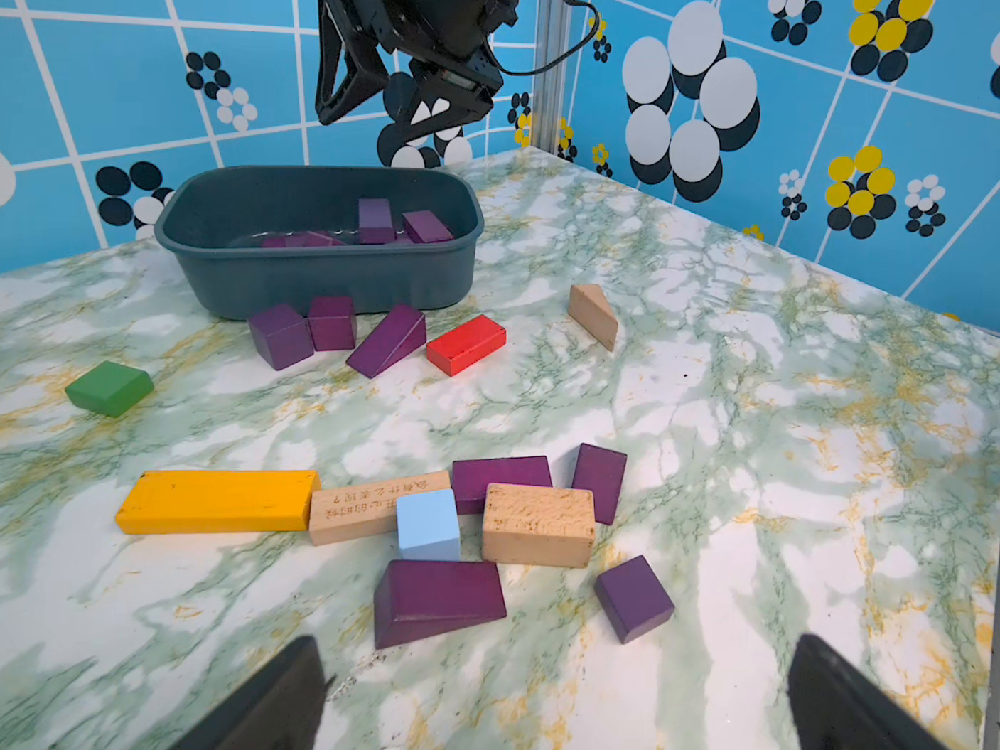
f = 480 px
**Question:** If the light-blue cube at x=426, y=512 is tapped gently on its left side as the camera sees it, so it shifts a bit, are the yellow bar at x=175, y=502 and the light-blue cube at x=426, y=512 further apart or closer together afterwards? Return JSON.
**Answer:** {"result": "further apart"}

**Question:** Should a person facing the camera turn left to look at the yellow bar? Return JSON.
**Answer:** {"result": "no"}

